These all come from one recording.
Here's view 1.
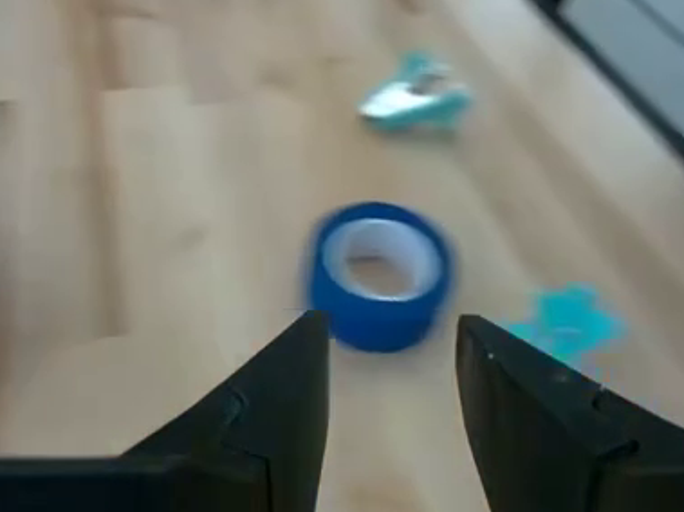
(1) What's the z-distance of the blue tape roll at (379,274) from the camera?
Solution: Close to 0.266 m.
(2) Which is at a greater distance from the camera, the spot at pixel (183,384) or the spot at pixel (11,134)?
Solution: The more distant is the spot at pixel (11,134).
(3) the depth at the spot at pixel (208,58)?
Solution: Looks like 0.352 m.
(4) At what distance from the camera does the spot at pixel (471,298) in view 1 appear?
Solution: Depth: 0.264 m.
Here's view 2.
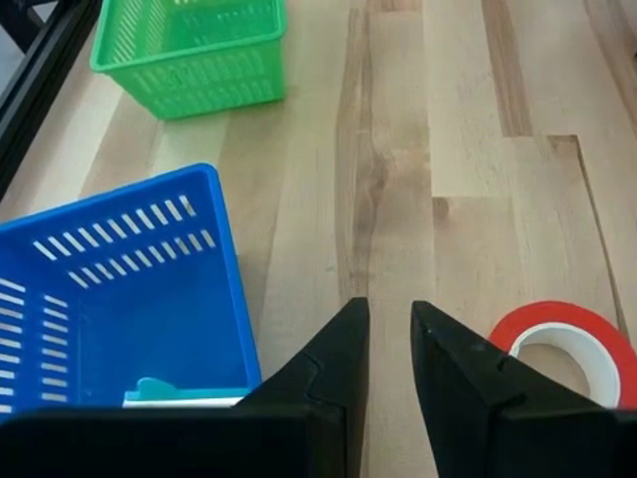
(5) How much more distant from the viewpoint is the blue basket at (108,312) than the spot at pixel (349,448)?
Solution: It's 0.168 m farther away.
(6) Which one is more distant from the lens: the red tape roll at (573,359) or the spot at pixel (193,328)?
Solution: Farther: the spot at pixel (193,328)
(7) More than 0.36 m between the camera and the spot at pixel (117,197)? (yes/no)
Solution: No.
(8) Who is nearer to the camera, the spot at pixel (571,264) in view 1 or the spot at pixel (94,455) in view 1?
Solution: The spot at pixel (94,455) in view 1, it seems.
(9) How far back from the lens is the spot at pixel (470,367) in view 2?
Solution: Roughly 0.068 m.
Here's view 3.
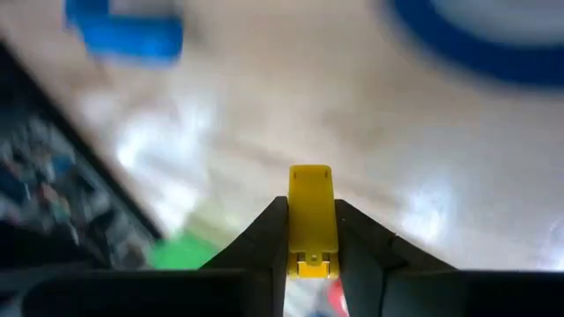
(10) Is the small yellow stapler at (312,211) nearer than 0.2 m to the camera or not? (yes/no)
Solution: Yes.
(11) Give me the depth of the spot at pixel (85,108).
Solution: It's roughly 0.288 m from the lens.
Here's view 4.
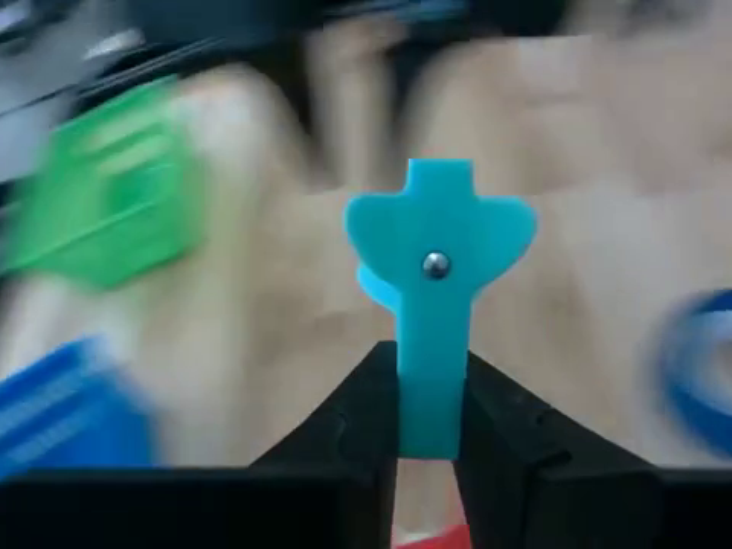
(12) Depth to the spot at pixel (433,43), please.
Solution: Depth: 0.176 m.
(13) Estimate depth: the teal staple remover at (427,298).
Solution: 0.084 m or so.
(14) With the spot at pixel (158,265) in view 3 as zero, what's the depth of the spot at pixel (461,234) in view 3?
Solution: Roughly -0.261 m.
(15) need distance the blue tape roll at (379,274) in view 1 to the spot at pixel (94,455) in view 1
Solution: Somewhere around 0.135 m.
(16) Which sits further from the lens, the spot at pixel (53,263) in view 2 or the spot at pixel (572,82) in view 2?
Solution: It would be the spot at pixel (572,82) in view 2.
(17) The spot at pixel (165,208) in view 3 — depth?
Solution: It's 0.381 m away.
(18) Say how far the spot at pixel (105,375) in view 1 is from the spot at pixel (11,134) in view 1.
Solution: Just about 0.150 m.
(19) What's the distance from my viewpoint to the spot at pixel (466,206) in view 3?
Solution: I'd say 0.105 m.
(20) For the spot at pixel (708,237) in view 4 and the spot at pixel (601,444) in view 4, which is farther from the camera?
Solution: The spot at pixel (708,237) in view 4, I'd say.
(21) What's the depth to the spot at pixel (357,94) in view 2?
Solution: Roughly 0.287 m.
